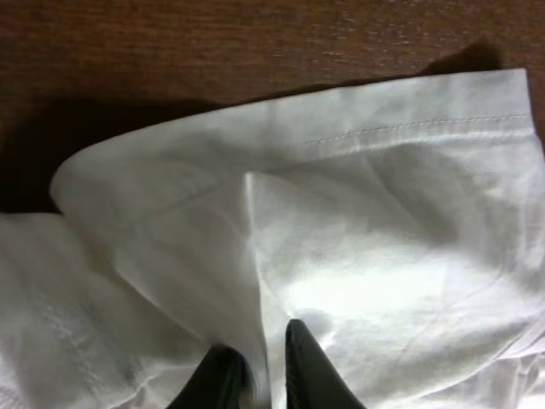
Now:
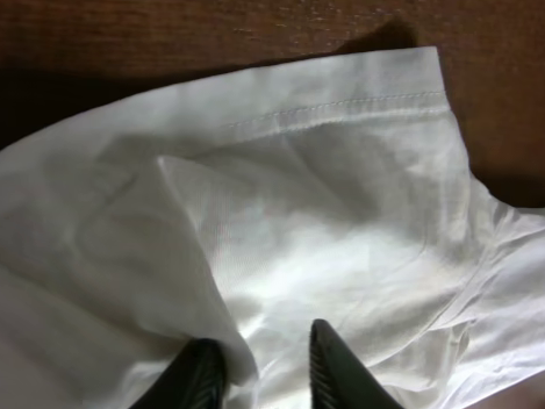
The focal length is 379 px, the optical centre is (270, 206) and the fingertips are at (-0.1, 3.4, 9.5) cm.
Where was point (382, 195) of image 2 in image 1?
[460, 218]
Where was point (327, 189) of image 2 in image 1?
[404, 210]
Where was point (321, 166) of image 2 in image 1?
[398, 186]
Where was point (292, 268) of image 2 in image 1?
[366, 288]
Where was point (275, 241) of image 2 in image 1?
[354, 258]
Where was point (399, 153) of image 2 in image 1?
[478, 176]
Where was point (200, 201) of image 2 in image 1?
[286, 215]
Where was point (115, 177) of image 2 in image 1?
[202, 180]
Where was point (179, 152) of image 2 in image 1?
[264, 166]
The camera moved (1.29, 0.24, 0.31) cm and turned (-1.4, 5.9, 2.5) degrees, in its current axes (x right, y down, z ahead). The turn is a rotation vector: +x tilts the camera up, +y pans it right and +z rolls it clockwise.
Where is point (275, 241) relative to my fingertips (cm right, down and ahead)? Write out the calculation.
Match in image 1: (354, 258)
Lens distortion: small
Without the rotation = (354, 258) rotated by (1.4, -5.9, -2.5) degrees = (316, 245)
Shift in x = 316 - 275 = 41 px
Pixels from centre = 316 - 270 = 46 px
Depth = (focal length * move right - pixels from centre * move ahead) / shift = (379 * 1.29 - 46 * 0.31) / 41 = (488.91 - 14.26) / 41 = 474.65 / 41 = 11.6 cm
Right of the camera = (x - centre x) * depth / focal length = (275 - 270) * 11.6 / 379 = 0.2 cm
Down from the camera = (y - centre y) * depth / focal length = (241 - 206) * 11.6 / 379 = 1.1 cm
Offset = (right, down, depth) - fingertips = (0.2, 1.1, 11.6) - (-0.1, 3.4, 9.5) = (0.3, -2.3, 2.1) cm
Between the fingers? no
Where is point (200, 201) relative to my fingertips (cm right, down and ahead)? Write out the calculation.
Match in image 1: (286, 215)
Lens distortion: small
Without the rotation = (286, 215) rotated by (1.4, -5.9, -2.5) degrees = (247, 206)
Shift in x = 247 - 200 = 47 px
Pixels from centre = 247 - 270 = -23 px
Depth = (focal length * move right - pixels from centre * move ahead) / shift = (379 * 1.29 - (-23) * 0.31) / 47 = (488.91 - (-7.13)) / 47 = 496.04 / 47 = 10.6 cm
Right of the camera = (x - centre x) * depth / focal length = (200 - 270) * 10.6 / 379 = -2.0 cm
Down from the camera = (y - centre y) * depth / focal length = (201 - 206) * 10.6 / 379 = -0.1 cm
Offset = (right, down, depth) - fingertips = (-2.0, -0.1, 10.6) - (-0.1, 3.4, 9.5) = (-1.9, -3.5, 1.1) cm
Between the fingers? no
